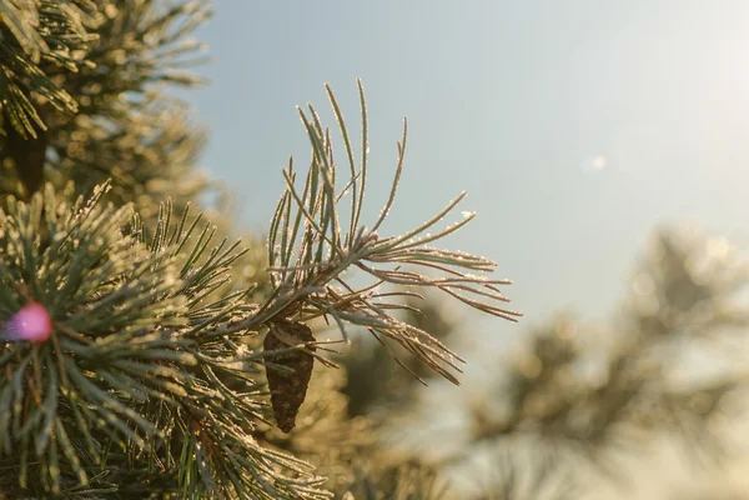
Q: How far into the scene is the pine cone, counting from the camera? Roughly is fine.
A: approximately 44 cm
Q: Would you say the pine cone is wider than 3 cm? (yes/no)
A: no
Q: Can you estimate how long the pine cone is? Roughly is fine.
A: approximately 4 cm
